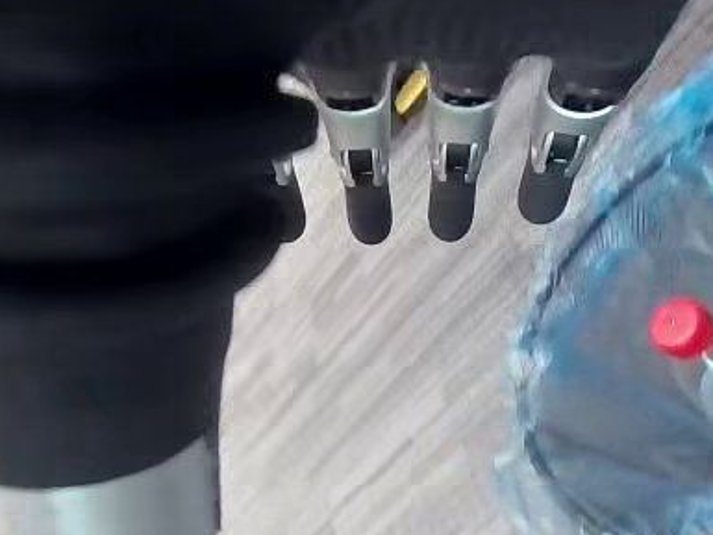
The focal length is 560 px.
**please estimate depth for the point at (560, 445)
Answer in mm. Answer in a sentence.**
The depth is 249 millimetres.

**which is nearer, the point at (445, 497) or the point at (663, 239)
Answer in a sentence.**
The point at (663, 239) is nearer the lens.

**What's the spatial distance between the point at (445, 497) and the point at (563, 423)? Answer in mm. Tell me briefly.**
About 440 millimetres.

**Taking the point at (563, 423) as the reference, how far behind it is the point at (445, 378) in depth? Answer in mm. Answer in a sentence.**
The point at (445, 378) is 510 millimetres farther back.

